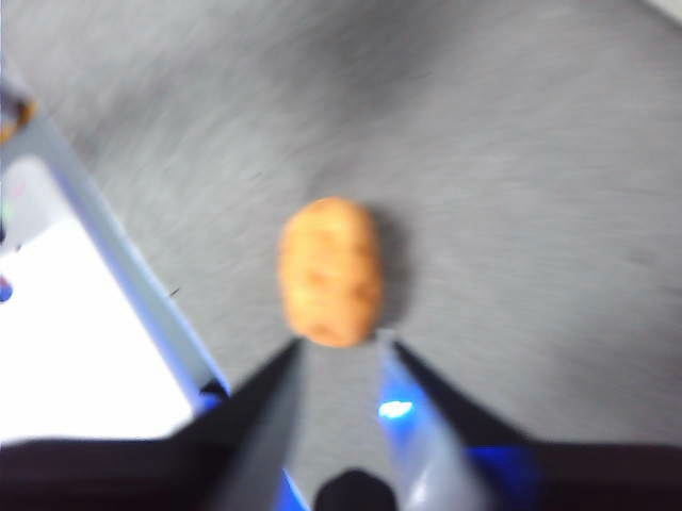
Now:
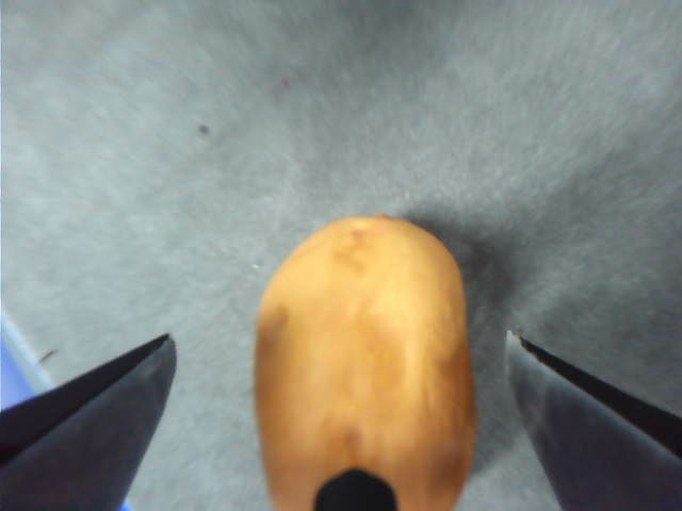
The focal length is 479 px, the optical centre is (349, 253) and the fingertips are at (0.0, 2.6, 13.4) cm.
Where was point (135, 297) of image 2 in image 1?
[220, 258]
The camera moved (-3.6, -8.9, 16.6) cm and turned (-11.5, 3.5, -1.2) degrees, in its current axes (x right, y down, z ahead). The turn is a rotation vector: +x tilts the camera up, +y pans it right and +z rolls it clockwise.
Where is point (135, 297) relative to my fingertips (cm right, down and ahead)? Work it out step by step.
Match in image 1: (220, 258)
Lens distortion: small
Corrected for the turn = (220, 258) rotated by (11.5, -3.5, 1.2) degrees = (186, 157)
Shift in y = 157 − 297 = -140 px
Pixels from centre = 157 − 253 = -96 px
Depth = (focal length × move down − pixels from centre × move ahead) / shift = (479 × (-8.9) − (-96) × 16.6) / (-140) = (-4263.1 − (-1593.6)) / (-140) = -2669.5 / (-140) = 19.1 cm
Right of the camera = (x − centre x) × depth / focal length = (135 − 349) × 19.1 / 479 = -8.5 cm
Down from the camera = (y − centre y) × depth / focal length = (297 − 253) × 19.1 / 479 = 1.8 cm
Offset = (right, down, depth) − fingertips = (-8.5, 1.8, 19.1) − (0.0, 2.6, 13.4) = (-8.5, -0.8, 5.7) cm
Between the fingers? no
